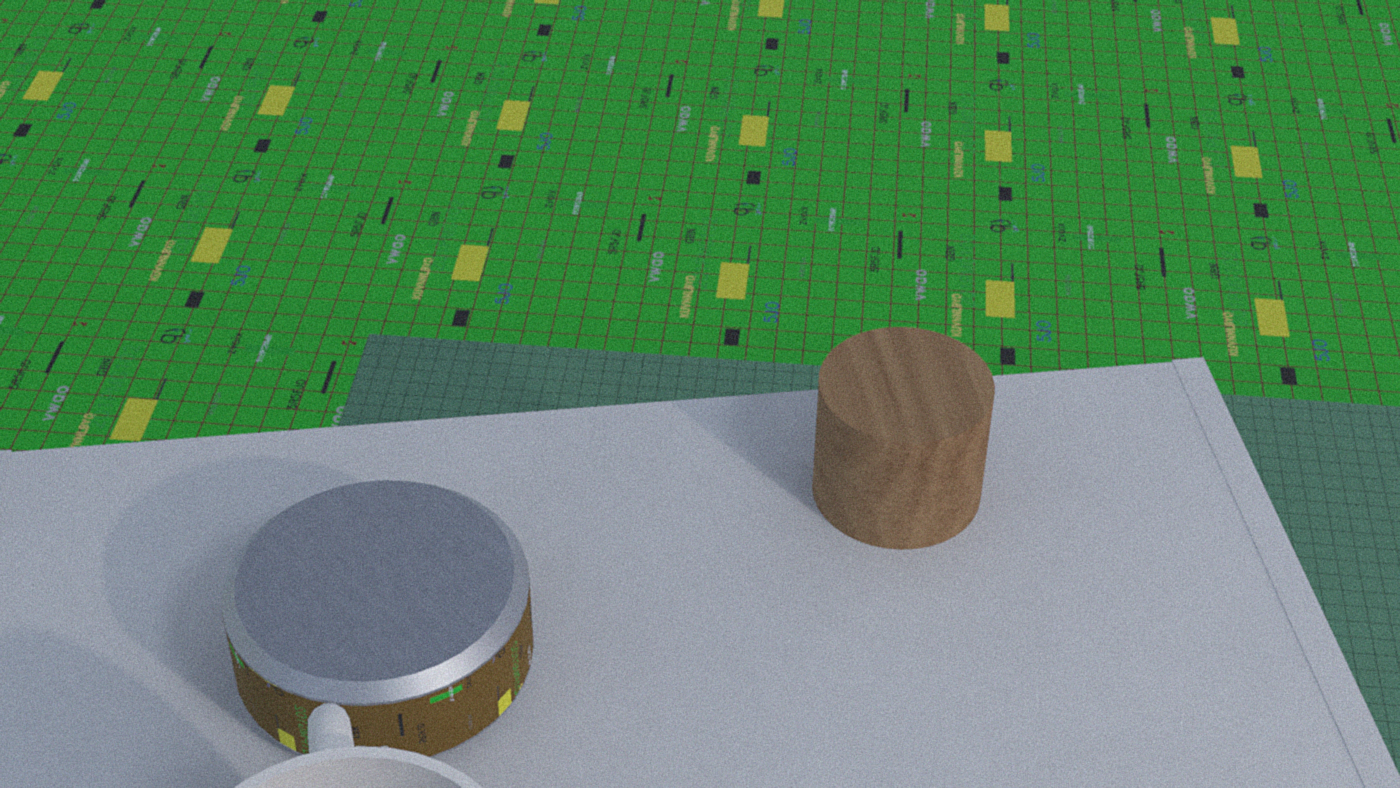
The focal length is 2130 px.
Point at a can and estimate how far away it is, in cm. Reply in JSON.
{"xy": [381, 617], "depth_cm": 57.8}
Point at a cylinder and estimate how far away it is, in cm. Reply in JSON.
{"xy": [901, 437], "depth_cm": 62.0}
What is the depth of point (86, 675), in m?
0.607
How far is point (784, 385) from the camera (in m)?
1.236
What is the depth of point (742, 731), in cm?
59.4
